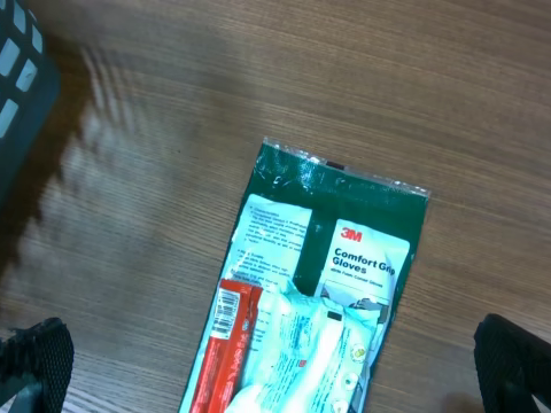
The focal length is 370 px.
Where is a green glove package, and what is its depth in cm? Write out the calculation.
Location: (323, 246)
Edges: (223, 268), (392, 321)
Span in pixels = √((392 - 223)² + (321 - 268)²) = 177 px
Real span ≈ 13.5 cm
Distance = focal length × real span / span in pixels = 370 × 13.5 / 177 = 28.2 cm
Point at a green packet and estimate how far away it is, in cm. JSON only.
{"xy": [331, 219], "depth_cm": 29.8}
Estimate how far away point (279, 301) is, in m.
0.26
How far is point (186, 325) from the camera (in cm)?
28.3
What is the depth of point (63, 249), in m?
0.29
